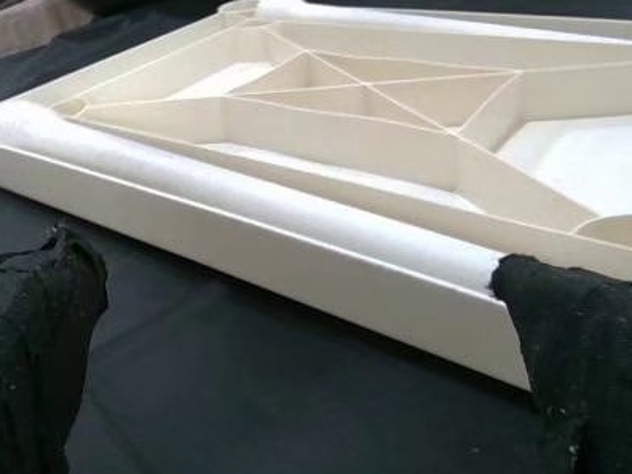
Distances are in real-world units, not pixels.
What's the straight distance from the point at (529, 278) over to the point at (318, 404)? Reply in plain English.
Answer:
15.4 cm or so.
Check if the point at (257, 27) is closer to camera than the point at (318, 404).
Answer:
No.
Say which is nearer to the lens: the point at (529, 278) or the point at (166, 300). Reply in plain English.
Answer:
The point at (529, 278) is closest.
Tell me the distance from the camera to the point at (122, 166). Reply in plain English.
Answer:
The point at (122, 166) sits about 33.2 cm away.
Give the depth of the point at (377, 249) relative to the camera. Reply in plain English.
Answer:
About 24.6 cm.
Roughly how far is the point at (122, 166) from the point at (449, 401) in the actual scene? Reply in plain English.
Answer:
~19.9 cm
